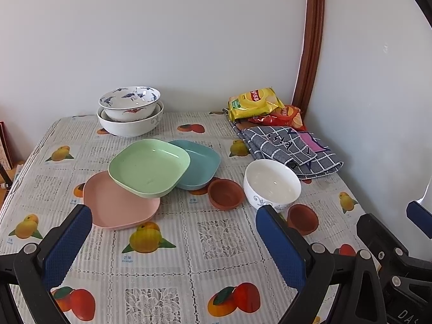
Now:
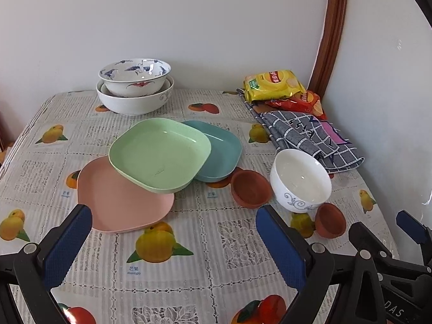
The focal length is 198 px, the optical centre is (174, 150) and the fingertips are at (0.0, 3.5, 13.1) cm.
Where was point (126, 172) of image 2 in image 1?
[123, 182]
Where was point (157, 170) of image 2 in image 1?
[147, 180]
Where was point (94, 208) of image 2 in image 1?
[96, 211]
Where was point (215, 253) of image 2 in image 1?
[194, 246]
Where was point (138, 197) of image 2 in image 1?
[132, 202]
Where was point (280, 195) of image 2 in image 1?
[251, 198]
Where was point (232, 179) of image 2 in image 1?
[209, 187]
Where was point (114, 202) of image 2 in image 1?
[113, 206]
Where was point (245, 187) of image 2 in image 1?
[222, 193]
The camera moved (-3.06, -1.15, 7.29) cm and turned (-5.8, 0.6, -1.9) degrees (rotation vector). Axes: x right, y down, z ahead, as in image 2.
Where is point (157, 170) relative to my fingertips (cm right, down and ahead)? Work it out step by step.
In image 1: (147, 180)
Lens distortion: too large to triangulate
Depth by eye ≈ 30.1 cm
Right of the camera = (x - centre x) · depth / focal length = (157 - 174) · 30.1 / 198 = -2.6 cm
Down from the camera = (y - centre y) · depth / focal length = (170 - 150) · 30.1 / 198 = 3.0 cm
Offset = (right, down, depth) - fingertips = (-2.6, 3.0, 30.1) - (0.0, 3.5, 13.1) = (-2.6, -0.5, 17.0) cm
Between the fingers? no
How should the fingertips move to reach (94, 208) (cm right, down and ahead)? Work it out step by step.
In image 1: (96, 211)
Lens distortion: too large to triangulate
Depth by eye ≈ 27.1 cm
Right of the camera ≈ -12.1 cm
Down from the camera ≈ 8.7 cm
Offset = (right, down, depth) - fingertips = (-12.1, 8.7, 27.1) - (0.0, 3.5, 13.1) = (-12.1, 5.2, 14.0) cm
Between the fingers? no
